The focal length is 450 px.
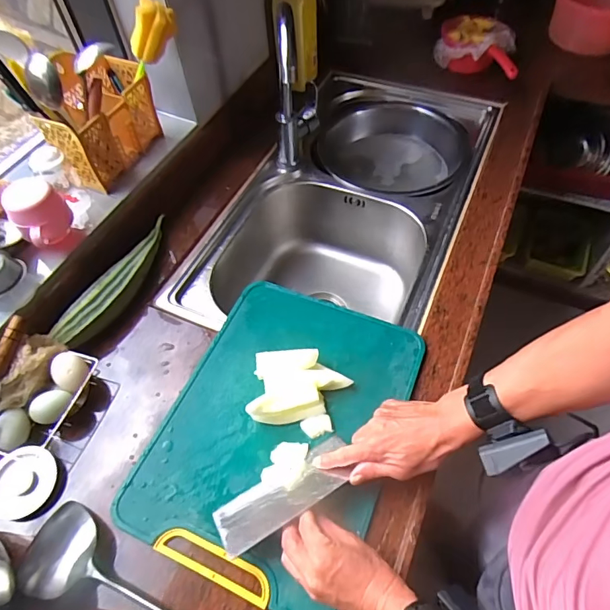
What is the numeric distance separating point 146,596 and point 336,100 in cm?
102.3

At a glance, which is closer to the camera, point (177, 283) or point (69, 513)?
point (69, 513)

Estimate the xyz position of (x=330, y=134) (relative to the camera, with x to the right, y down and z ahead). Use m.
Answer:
(0.060, -0.404, 1.065)

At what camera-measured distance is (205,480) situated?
0.573 meters

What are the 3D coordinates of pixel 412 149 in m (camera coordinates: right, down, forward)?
(0.257, -0.370, 1.071)

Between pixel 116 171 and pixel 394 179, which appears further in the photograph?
pixel 394 179

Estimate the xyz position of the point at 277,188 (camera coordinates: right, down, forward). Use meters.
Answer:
(-0.057, -0.240, 0.928)

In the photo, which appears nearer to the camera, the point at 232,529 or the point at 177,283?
the point at 232,529

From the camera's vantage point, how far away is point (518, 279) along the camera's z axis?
5.422 feet

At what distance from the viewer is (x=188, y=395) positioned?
0.634 m

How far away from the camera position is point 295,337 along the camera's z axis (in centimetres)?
67.9

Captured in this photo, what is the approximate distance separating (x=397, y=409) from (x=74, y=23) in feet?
2.725

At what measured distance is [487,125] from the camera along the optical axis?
1.011m

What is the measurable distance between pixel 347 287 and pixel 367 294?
49mm

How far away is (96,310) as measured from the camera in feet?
2.226

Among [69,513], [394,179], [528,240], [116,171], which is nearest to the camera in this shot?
[69,513]

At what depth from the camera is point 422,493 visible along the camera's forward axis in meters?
0.564

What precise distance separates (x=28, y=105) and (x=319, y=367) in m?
0.556

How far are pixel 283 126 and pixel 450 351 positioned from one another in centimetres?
51.9

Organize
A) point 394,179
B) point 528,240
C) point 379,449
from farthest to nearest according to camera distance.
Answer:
point 528,240 → point 394,179 → point 379,449

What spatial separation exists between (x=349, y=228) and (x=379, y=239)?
69 mm

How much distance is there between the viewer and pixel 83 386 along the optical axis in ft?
2.032

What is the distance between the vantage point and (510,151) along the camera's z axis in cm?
90.3
